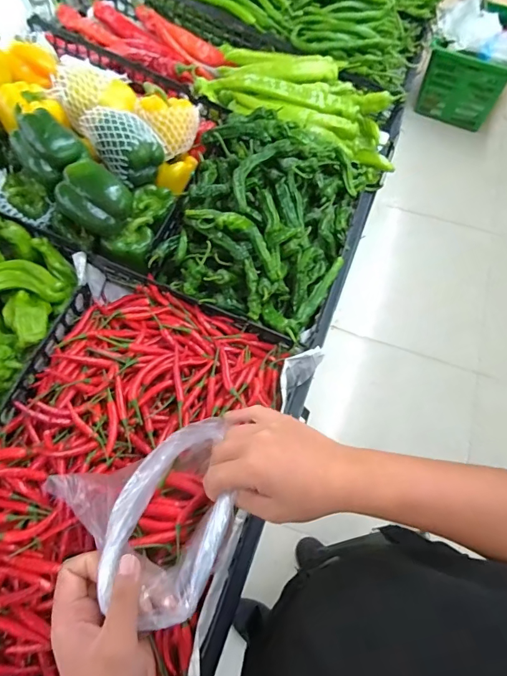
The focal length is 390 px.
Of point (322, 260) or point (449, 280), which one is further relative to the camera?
point (449, 280)

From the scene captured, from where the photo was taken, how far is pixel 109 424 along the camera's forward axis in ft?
1.63

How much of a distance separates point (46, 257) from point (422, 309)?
1.86 m

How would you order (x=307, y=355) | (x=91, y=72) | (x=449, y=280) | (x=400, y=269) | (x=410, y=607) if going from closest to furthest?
(x=410, y=607) < (x=307, y=355) < (x=91, y=72) < (x=449, y=280) < (x=400, y=269)

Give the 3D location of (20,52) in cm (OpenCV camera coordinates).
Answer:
(-40.8, -50.1, 69.4)

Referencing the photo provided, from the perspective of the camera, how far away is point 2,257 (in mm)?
573

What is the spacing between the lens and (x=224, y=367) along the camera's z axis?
55.7 cm

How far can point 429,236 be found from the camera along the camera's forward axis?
2.19m

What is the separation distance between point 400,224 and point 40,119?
2121 millimetres

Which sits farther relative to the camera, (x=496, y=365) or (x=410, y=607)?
(x=496, y=365)

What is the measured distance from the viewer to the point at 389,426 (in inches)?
66.42

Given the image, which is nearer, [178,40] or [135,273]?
[135,273]

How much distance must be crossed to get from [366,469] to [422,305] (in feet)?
6.31

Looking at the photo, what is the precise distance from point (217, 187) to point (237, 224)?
8.5 cm

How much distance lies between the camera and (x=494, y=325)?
1.82 m

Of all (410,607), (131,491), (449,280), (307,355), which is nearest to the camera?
(410,607)

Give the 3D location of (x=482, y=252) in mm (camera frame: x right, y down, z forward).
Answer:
(1156, -429, 1993)

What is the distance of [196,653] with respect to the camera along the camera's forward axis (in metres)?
0.41

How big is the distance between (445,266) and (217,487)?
2064 mm

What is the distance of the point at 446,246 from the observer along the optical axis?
2.11 meters

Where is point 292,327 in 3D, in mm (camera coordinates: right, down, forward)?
(60, -17, 613)

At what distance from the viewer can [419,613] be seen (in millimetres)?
289

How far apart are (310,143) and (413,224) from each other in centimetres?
175.9
